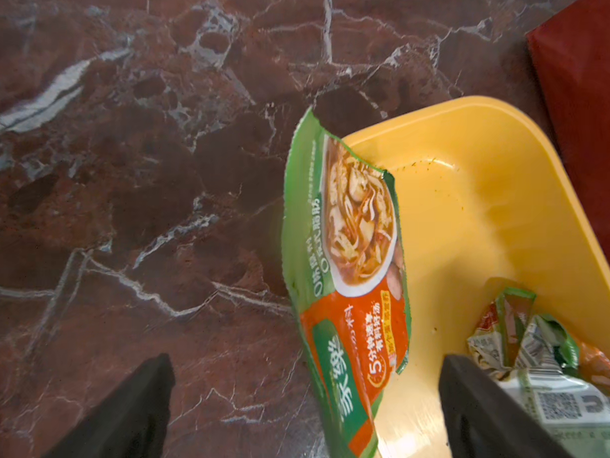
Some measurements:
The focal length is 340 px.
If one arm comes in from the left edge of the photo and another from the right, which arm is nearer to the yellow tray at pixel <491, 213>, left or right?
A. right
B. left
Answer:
A. right
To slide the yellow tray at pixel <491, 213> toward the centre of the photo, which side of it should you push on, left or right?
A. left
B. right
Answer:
B. right
